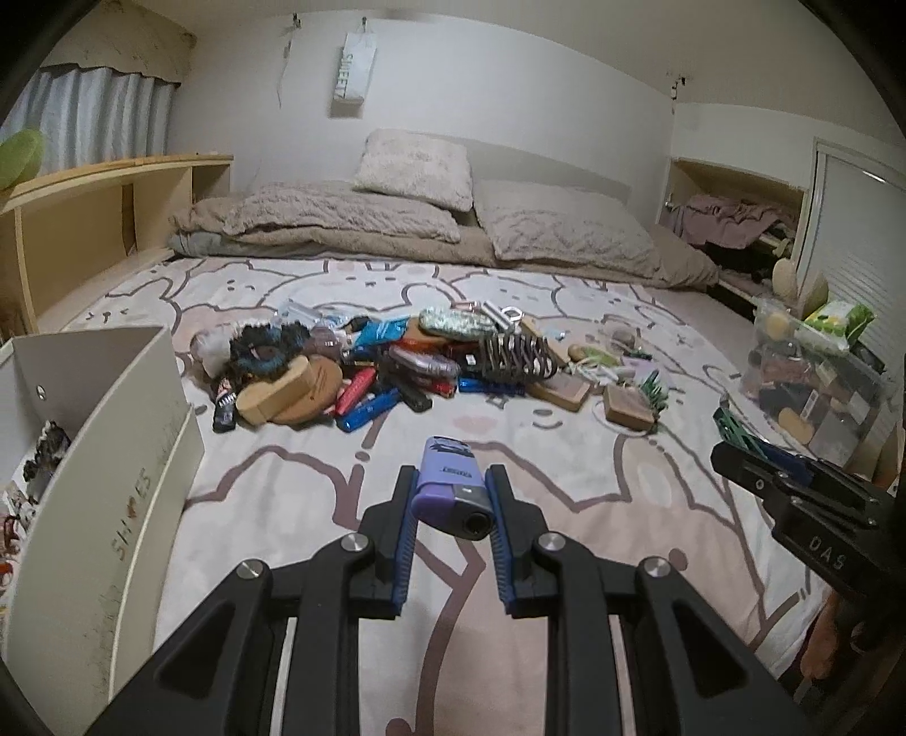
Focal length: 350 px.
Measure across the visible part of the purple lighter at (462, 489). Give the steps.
Real size ≈ 2.2 cm
Edge pixels: (418, 479), (489, 496)
Apparent size = √((489 − 418)² + (496 − 479)²) = 73 px
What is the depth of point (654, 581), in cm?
5.6
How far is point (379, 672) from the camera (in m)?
0.146
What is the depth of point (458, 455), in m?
0.125
